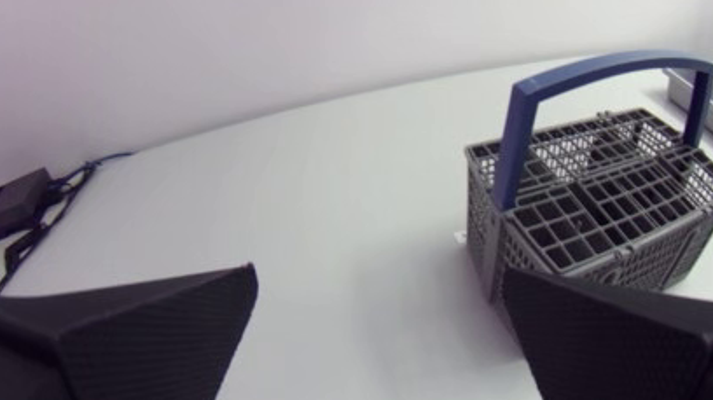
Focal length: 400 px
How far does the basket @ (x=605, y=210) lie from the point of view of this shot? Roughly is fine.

Approximately 0.25 m

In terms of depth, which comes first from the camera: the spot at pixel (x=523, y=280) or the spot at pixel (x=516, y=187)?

The spot at pixel (x=523, y=280)

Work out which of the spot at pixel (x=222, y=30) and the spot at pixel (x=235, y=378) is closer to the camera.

The spot at pixel (x=235, y=378)

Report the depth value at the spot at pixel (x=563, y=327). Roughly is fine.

Approximately 0.07 m

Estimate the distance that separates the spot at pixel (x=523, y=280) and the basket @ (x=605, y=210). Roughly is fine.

Approximately 0.21 m

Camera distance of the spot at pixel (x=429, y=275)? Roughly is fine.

Approximately 0.38 m

